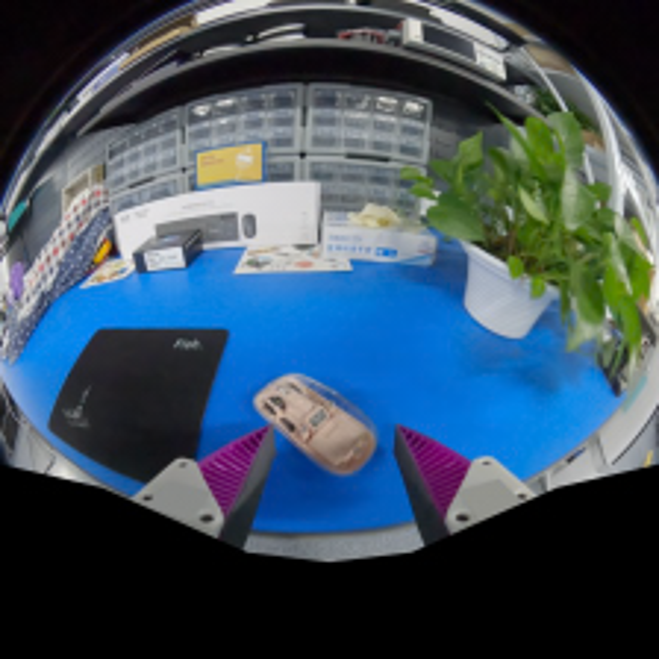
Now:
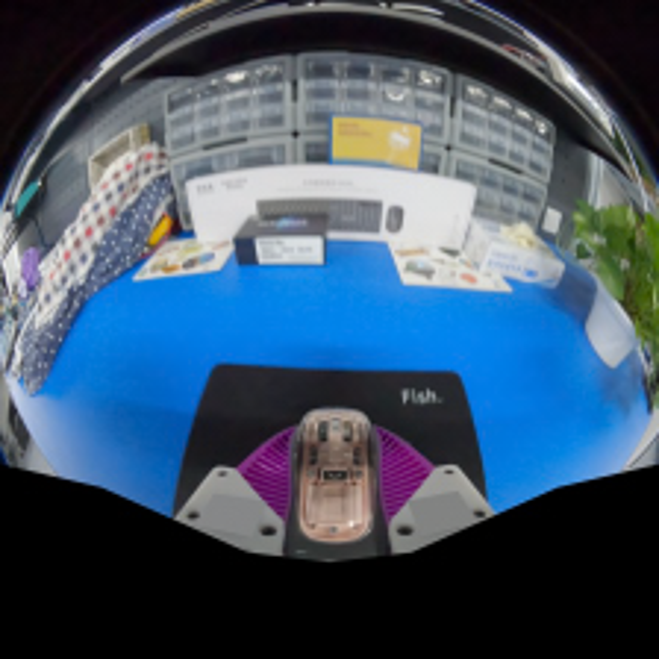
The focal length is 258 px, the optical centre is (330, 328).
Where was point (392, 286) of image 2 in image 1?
[228, 278]
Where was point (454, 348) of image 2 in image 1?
[240, 314]
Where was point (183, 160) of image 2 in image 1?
[117, 197]
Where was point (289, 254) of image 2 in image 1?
[164, 262]
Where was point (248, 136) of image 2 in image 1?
[155, 175]
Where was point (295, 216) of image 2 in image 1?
[176, 233]
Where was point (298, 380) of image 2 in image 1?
[128, 335]
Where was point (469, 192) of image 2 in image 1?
[313, 189]
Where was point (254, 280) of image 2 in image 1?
[143, 283]
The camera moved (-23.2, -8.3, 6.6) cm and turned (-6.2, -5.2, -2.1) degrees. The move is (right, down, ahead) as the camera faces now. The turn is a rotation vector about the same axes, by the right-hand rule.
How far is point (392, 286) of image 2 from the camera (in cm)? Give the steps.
Match in image 1: (228, 278)
Lens distortion: too large to triangulate
Depth ≈ 35.7 cm
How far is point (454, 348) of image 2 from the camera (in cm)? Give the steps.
Match in image 1: (240, 314)
Lens distortion: too large to triangulate
Depth ≈ 27.3 cm
